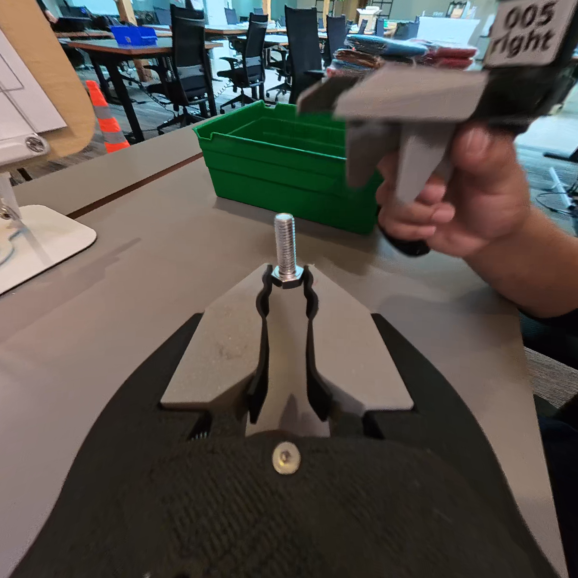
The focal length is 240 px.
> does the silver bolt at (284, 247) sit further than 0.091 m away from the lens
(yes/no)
Yes
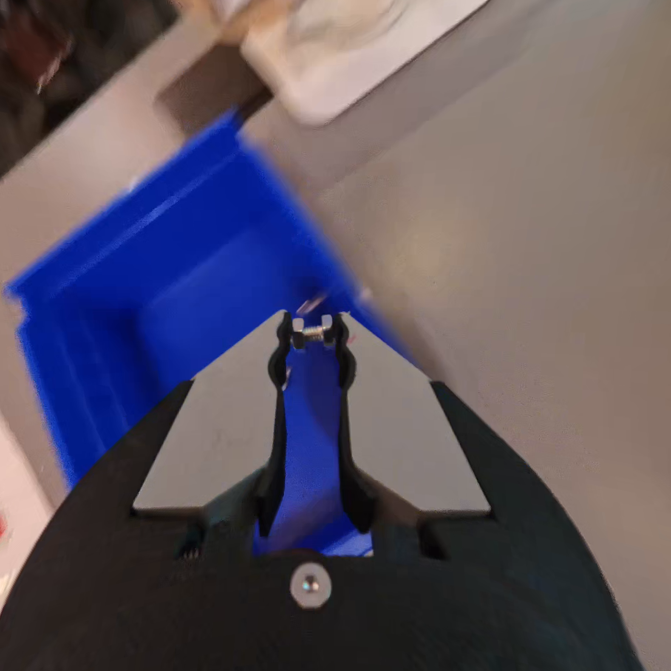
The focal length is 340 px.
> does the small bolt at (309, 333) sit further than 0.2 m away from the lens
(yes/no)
No
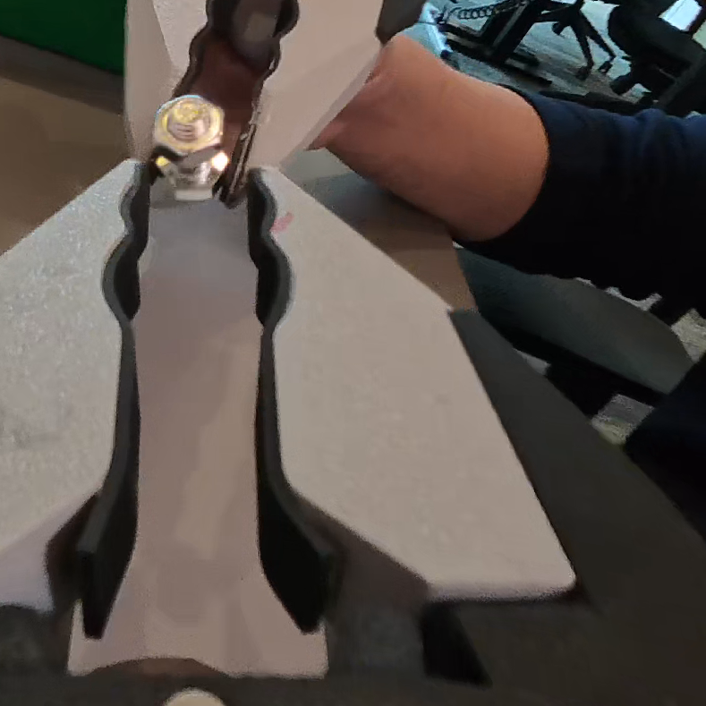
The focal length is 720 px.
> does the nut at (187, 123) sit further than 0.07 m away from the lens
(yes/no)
Yes
